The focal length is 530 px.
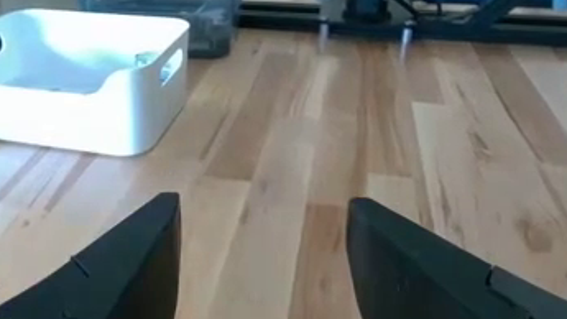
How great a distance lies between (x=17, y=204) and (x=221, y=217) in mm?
151

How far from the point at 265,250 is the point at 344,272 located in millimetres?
51

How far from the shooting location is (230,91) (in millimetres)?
559

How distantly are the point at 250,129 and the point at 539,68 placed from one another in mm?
365

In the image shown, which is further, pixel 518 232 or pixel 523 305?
pixel 518 232

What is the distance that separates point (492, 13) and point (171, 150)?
0.473 m

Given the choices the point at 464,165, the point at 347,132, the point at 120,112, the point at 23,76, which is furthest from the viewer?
the point at 23,76

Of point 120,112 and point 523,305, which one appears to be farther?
point 120,112

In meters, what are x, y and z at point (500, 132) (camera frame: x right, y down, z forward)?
(0.192, -0.025, 0.498)

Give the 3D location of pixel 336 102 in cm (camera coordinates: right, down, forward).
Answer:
(5.1, -5.8, 54.3)

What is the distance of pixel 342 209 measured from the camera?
389 mm

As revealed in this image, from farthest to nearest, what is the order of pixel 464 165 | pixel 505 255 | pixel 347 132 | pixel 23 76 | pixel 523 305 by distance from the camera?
1. pixel 23 76
2. pixel 347 132
3. pixel 464 165
4. pixel 505 255
5. pixel 523 305

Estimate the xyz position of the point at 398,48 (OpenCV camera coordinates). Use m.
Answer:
(0.143, -0.141, 0.684)

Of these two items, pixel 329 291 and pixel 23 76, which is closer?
pixel 329 291

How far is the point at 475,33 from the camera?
71.1cm

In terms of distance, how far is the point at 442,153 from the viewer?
1.515 ft

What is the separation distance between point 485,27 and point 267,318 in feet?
1.812

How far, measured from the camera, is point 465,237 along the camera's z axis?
0.368 m

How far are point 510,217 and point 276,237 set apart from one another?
16.4 cm

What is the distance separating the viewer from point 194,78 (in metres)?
0.588

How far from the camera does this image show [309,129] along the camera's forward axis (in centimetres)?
49.1

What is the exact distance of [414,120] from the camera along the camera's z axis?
0.512 meters

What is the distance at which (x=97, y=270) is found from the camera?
0.070m
